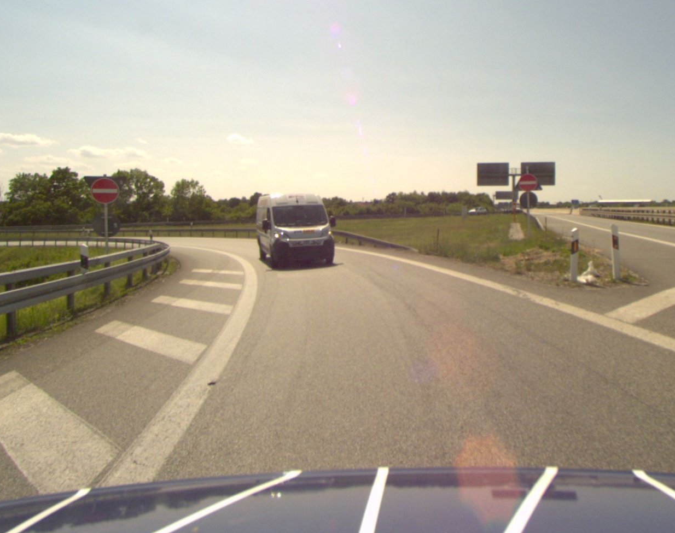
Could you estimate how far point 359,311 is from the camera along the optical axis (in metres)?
8.66

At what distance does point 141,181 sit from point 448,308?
81.7 m

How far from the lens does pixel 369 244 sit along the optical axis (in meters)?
25.8

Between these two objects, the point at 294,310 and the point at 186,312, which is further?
the point at 186,312

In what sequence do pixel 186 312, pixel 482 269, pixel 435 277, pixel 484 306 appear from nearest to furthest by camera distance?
pixel 484 306, pixel 186 312, pixel 435 277, pixel 482 269

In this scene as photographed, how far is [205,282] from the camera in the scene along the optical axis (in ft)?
48.2

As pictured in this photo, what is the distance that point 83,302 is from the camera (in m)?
11.6

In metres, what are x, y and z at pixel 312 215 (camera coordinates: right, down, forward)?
(-0.80, -1.86, 17.93)

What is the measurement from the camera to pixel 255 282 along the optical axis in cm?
1385

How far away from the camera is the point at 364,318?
26.1 feet

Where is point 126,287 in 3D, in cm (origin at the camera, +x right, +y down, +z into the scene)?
(-560, 52, 1421)

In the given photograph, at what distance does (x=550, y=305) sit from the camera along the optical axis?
7.96 meters

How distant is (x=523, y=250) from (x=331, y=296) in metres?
9.95

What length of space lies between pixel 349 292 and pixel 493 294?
10.2 feet

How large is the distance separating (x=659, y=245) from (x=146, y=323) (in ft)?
53.1

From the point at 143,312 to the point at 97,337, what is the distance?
2105mm

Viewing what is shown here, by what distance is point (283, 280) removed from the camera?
13.8 meters

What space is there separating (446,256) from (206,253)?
1538 centimetres

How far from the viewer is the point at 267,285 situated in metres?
13.0

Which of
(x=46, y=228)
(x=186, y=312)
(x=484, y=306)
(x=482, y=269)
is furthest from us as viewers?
(x=46, y=228)

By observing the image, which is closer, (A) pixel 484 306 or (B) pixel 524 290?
(A) pixel 484 306

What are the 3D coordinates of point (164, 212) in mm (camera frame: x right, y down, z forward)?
(-26231, -8476, 79438)

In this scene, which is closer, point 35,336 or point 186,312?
point 35,336
